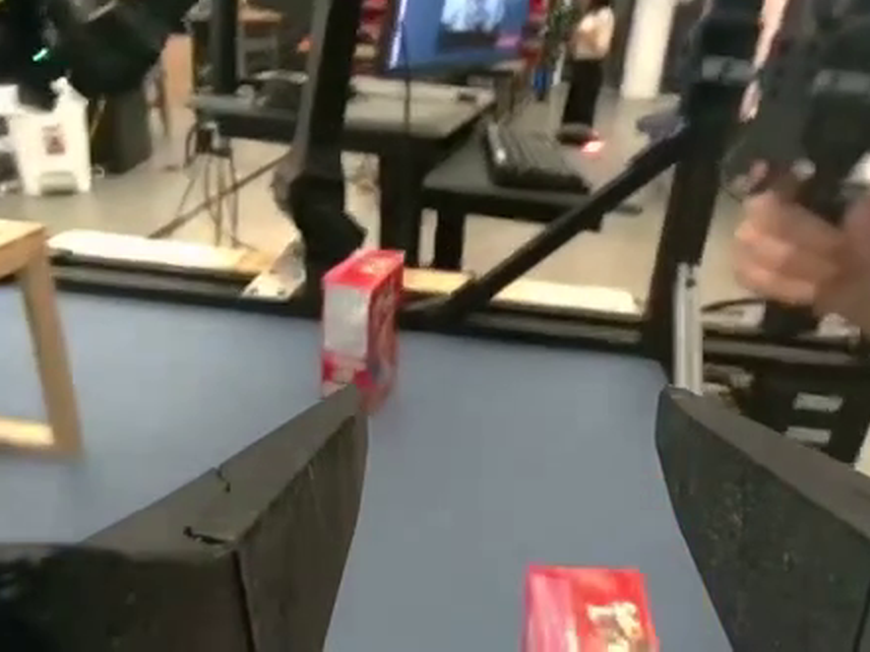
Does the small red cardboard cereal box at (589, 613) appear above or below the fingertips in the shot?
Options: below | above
below
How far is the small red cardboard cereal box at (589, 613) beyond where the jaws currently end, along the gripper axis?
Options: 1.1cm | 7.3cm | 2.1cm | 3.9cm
7.3cm
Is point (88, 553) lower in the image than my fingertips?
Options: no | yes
yes
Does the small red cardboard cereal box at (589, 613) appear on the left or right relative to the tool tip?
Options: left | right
right
